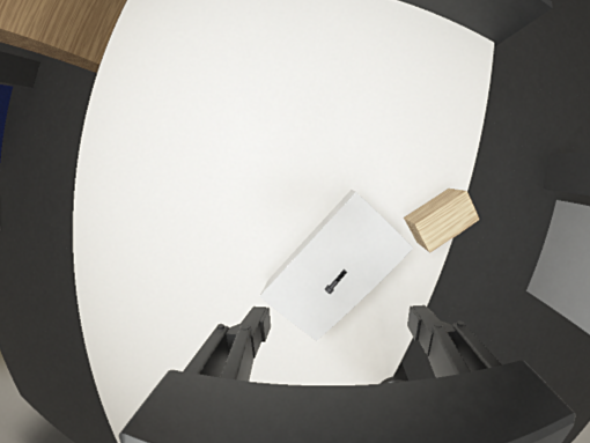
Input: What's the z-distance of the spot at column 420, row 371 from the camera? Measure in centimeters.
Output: 135.2 cm
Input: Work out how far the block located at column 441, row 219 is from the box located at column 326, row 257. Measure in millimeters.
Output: 215 mm
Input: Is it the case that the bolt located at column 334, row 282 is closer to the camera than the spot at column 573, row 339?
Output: yes
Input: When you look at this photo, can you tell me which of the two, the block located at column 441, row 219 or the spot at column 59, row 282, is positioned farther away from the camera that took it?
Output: the spot at column 59, row 282
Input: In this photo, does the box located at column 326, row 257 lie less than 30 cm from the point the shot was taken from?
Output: no
